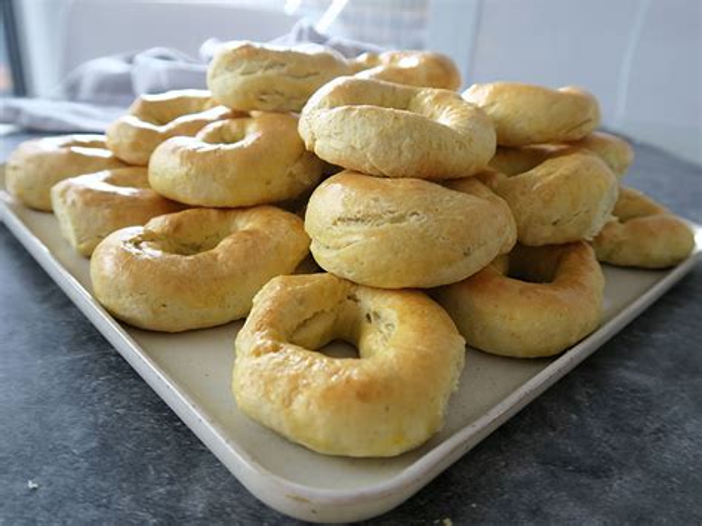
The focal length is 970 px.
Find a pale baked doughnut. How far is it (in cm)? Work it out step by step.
Position in the image: (345, 387)
Endpoints: (236, 345), (455, 381)
Size in pixels = √((455 - 236)² + (381 - 345)²) = 222 px
True size ≈ 9.6 cm
Distance from the camera = focal length × true size / size in pixels = 970 × 9.6 / 222 = 41.9 cm
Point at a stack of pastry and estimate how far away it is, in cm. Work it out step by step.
Position in the image: (357, 221)
Endpoints: (8, 185), (689, 245)
Size in pixels = √((689 - 8)² + (245 - 185)²) = 684 px
True size ≈ 34.9 cm
Distance from the camera = focal length × true size / size in pixels = 970 × 34.9 / 684 = 49.5 cm
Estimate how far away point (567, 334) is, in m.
0.481
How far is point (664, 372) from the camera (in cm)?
50.7
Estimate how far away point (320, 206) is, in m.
0.477
